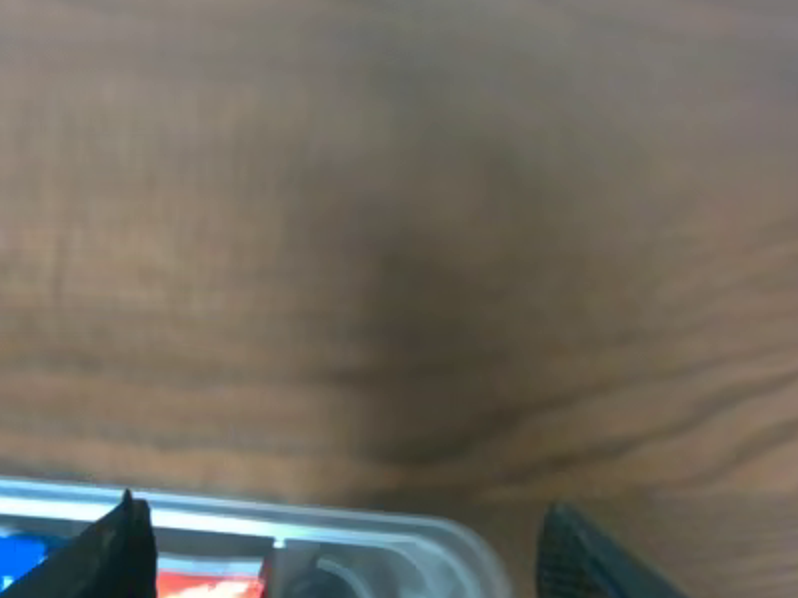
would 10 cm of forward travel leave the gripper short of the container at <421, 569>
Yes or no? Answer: no
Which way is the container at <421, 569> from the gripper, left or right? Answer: The container at <421, 569>? right.
